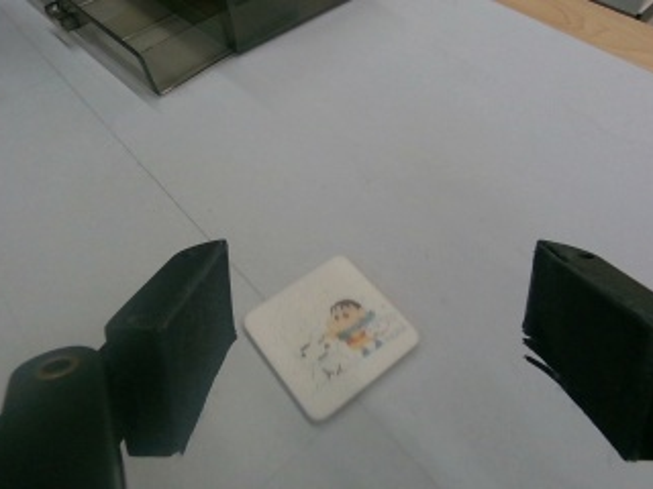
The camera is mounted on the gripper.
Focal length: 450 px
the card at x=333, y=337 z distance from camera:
190 mm
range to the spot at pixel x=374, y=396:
182 mm
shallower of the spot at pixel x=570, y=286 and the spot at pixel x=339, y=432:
the spot at pixel x=570, y=286
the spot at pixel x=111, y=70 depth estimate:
313 mm
